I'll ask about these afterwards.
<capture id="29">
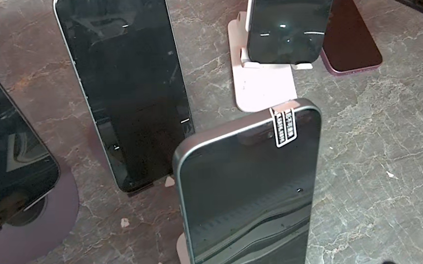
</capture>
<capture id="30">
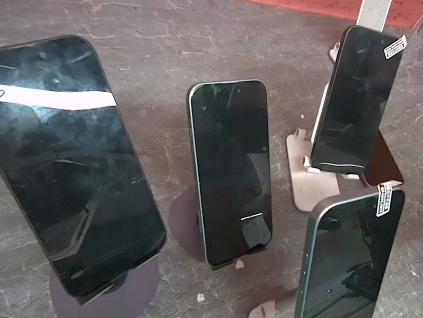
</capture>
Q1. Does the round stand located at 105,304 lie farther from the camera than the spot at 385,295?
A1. no

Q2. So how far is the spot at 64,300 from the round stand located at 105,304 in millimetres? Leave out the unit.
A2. 31

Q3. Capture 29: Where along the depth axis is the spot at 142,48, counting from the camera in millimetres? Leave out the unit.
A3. 225

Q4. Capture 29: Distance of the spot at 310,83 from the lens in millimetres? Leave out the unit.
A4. 365

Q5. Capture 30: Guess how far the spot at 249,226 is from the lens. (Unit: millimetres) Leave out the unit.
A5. 285

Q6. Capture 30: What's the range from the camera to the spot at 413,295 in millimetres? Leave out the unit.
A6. 328

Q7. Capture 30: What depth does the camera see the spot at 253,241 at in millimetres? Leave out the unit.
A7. 290

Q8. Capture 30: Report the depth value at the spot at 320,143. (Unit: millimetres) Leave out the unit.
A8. 335

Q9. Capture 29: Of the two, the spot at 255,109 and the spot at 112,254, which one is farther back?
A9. spot at 255,109

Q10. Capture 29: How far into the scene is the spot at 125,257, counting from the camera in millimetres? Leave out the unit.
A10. 277

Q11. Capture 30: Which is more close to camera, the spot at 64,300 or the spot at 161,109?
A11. spot at 64,300

